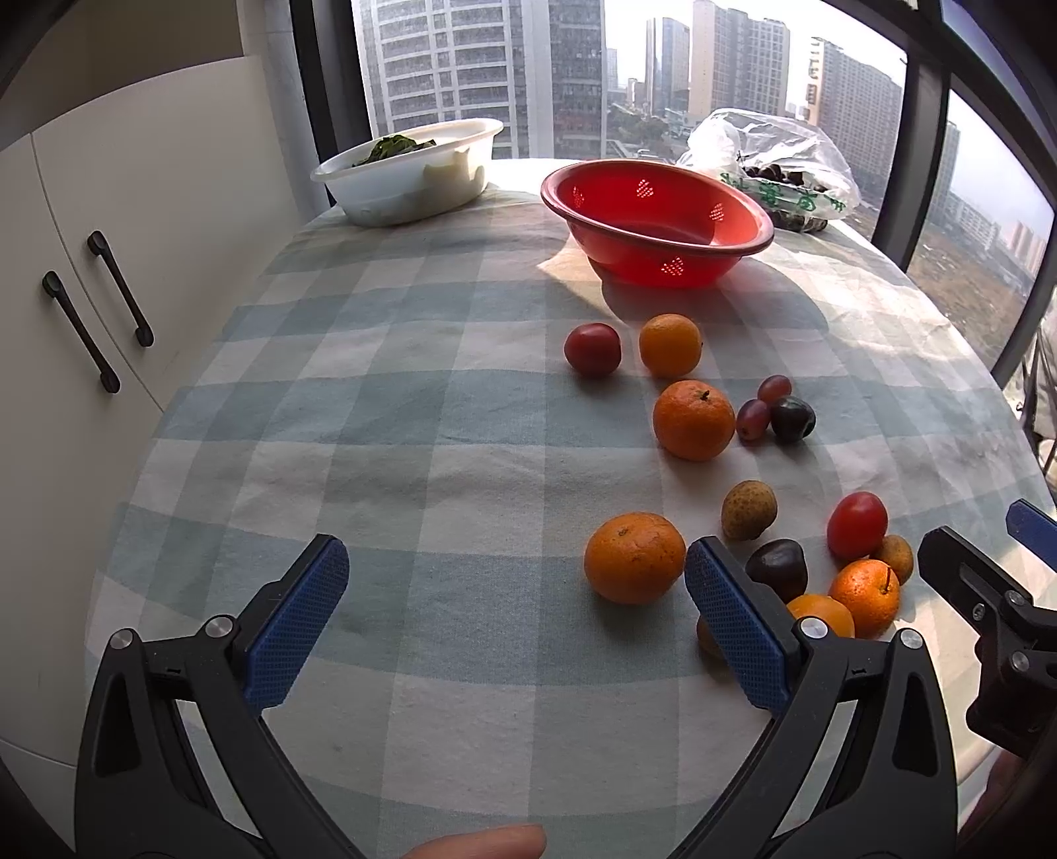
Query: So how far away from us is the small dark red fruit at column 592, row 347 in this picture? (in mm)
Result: around 215 millimeters
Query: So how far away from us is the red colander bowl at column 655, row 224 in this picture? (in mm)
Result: around 359 millimeters
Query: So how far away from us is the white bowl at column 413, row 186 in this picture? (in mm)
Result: around 354 millimeters
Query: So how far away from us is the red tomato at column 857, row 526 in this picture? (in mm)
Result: around 132 millimeters
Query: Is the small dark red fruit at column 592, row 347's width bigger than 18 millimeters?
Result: yes
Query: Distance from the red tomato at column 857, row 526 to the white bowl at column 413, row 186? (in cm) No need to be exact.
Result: around 45 centimeters
